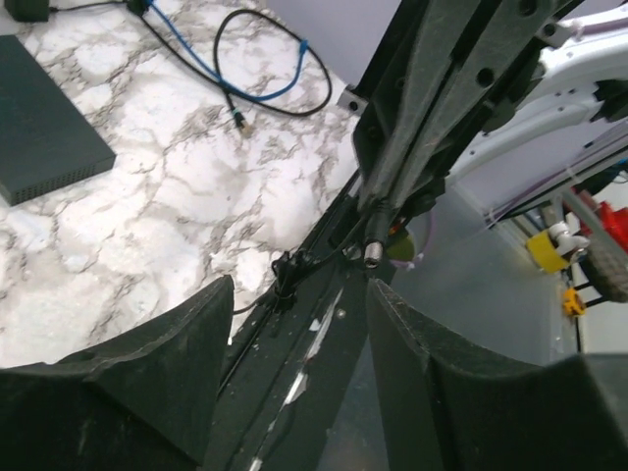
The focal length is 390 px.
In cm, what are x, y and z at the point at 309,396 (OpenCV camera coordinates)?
(-0.8, 16.9, 41.4)

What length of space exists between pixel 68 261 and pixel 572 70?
48.5cm

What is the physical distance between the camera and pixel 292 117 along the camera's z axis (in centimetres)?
61.6

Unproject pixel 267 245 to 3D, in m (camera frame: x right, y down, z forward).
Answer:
(-0.061, 0.007, 0.475)

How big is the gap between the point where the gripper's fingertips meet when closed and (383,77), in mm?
125

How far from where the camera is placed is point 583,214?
1216 mm

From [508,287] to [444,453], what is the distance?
77.8 cm

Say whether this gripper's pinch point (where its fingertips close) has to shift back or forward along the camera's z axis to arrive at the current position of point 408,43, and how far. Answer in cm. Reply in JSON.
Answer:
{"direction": "forward", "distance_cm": 4.1}

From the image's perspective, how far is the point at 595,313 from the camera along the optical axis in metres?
2.608

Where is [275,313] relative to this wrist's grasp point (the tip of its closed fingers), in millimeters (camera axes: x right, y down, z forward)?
(-41, 65, 291)

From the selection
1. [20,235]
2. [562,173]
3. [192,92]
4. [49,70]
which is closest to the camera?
[20,235]

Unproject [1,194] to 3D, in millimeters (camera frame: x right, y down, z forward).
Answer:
(-277, -40, 334)

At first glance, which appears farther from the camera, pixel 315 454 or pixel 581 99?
pixel 581 99

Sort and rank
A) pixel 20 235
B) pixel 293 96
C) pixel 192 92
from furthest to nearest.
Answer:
pixel 293 96 → pixel 192 92 → pixel 20 235

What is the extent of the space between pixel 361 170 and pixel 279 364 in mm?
284

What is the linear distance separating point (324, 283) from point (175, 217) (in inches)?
7.85

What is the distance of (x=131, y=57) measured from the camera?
1.594 feet

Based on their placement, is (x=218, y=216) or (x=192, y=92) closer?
(x=218, y=216)

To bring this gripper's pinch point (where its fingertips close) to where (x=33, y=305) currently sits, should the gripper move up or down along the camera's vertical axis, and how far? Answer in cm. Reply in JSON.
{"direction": "down", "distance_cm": 3.5}

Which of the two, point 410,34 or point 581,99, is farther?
point 581,99

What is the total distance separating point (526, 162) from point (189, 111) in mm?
620

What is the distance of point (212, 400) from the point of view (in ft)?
0.379

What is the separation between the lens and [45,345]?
30.6 cm

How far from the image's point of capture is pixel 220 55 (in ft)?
1.916

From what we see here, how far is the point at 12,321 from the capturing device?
0.301 m

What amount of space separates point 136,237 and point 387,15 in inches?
23.03

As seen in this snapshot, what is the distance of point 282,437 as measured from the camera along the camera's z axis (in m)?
0.378
